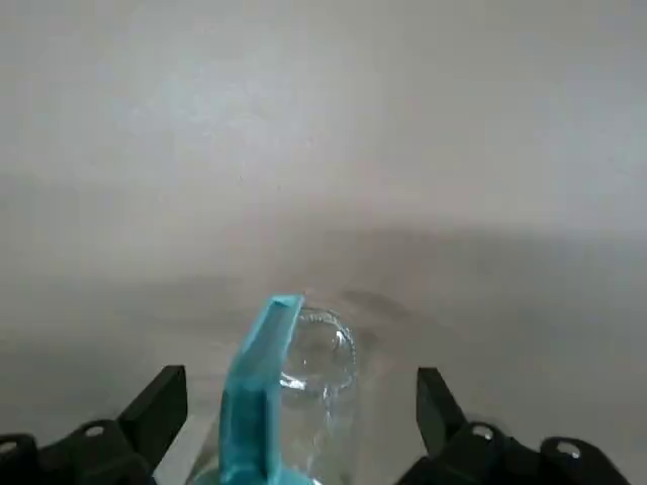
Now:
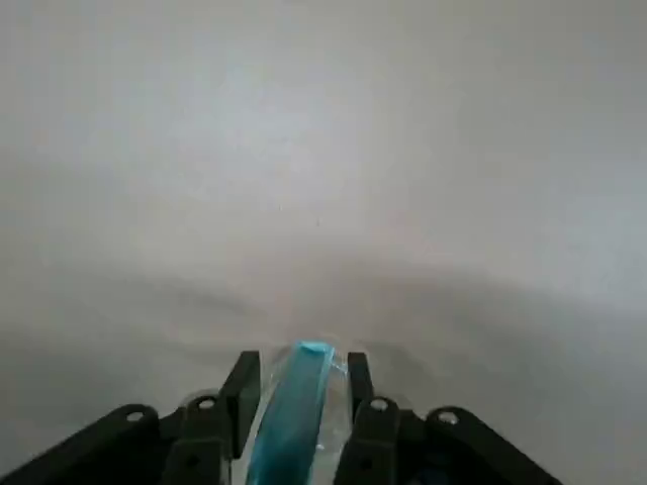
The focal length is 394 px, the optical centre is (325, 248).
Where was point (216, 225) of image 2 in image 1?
[185, 210]
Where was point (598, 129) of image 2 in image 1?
[529, 62]
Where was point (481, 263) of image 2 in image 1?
[437, 207]
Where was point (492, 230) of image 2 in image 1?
[443, 175]
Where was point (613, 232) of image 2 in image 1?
[555, 159]
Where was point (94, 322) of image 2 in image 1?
[89, 318]
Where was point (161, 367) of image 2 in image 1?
[158, 349]
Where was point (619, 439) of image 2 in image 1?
[583, 348]
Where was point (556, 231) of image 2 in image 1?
[502, 166]
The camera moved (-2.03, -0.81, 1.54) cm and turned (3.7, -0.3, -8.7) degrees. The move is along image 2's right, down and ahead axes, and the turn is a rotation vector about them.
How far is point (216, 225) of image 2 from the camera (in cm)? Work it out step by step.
In image 1: (185, 210)
Lens distortion: small
With the camera's turn undone = (185, 210) rotated by (-3.7, 0.3, 8.7) degrees = (193, 215)
Shift in x = 193 - 216 = -23 px
Pixels from centre = 193 - 325 = -132 px
Depth = (focal length × move right - pixels from centre × move ahead) / shift = (394 × (-2.03) - (-132) × 1.54) / (-23) = (-799.82 - (-203.28)) / (-23) = -596.54 / (-23) = 25.9 cm
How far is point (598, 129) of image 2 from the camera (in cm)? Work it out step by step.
In image 1: (529, 62)
Lens distortion: small
With the camera's turn undone = (529, 62) rotated by (-3.7, 0.3, 8.7) degrees = (550, 124)
Shift in x = 550 - 598 = -48 px
Pixels from centre = 550 - 325 = 225 px
Depth = (focal length × move right - pixels from centre × move ahead) / shift = (394 × (-2.03) - 225 × 1.54) / (-48) = (-799.82 - 346.5) / (-48) = -1146.32 / (-48) = 23.9 cm
